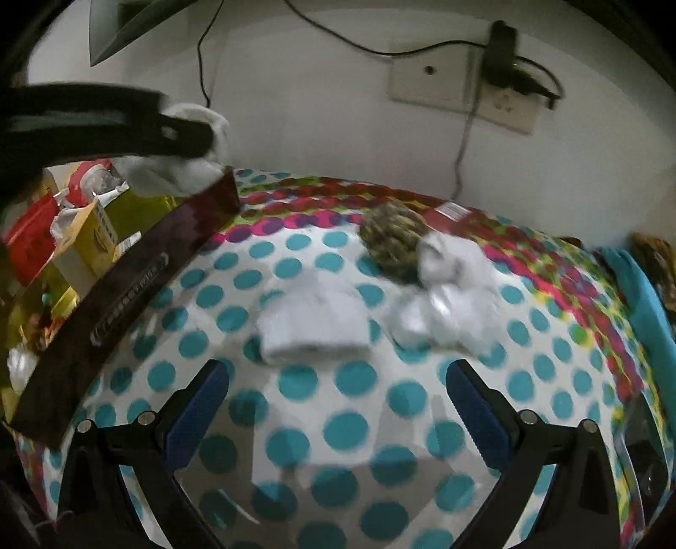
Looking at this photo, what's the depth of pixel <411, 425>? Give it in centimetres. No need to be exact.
Around 13 cm.
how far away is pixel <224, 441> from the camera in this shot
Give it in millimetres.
Close to 119 mm.
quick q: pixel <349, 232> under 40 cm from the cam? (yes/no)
Yes
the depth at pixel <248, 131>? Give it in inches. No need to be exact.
Estimated at 13 in.
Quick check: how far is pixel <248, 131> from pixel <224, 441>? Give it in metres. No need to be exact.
roughly 0.38 m
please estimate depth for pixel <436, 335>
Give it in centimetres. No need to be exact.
It's 15 cm away.
